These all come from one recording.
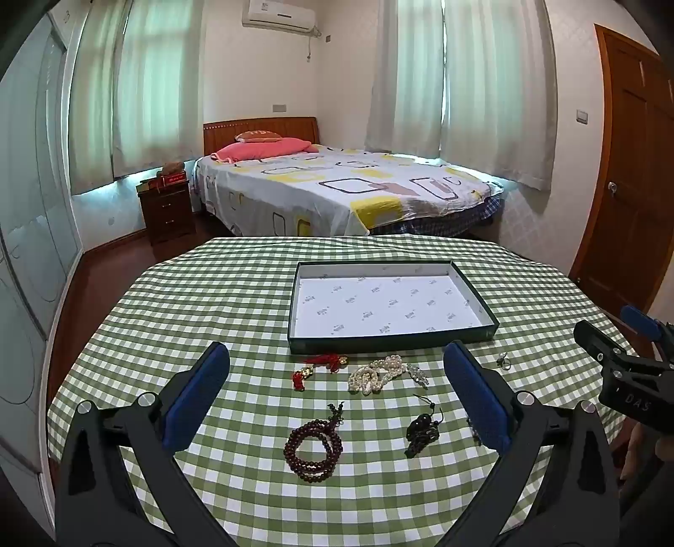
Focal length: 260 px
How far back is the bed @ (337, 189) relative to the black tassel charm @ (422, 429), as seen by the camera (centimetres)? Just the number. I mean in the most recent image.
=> 66.2
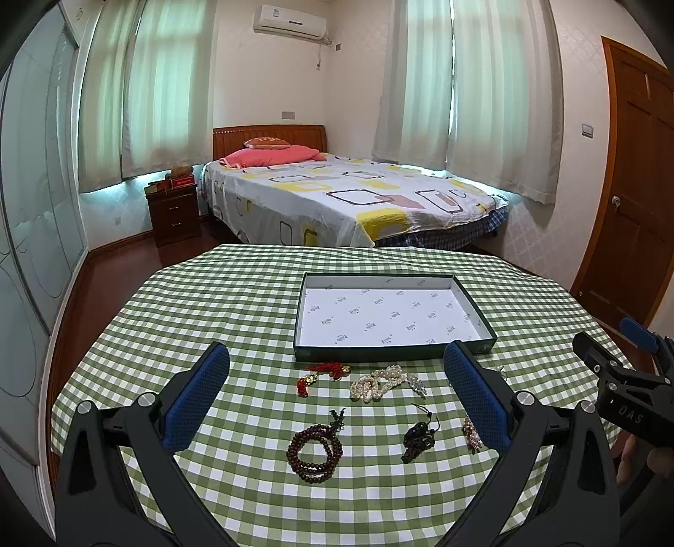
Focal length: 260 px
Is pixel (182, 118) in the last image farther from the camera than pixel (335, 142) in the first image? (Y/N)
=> N
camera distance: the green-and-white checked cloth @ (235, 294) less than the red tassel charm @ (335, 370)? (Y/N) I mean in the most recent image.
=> N
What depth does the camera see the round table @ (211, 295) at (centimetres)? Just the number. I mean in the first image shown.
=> 47.3
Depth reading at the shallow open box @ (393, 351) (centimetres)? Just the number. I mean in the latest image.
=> 36.2
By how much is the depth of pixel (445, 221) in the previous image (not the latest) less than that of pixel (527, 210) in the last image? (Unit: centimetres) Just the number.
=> 33.8
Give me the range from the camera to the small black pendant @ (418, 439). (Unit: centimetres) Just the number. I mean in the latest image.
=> 25.2
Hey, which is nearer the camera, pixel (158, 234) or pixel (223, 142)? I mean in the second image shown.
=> pixel (158, 234)
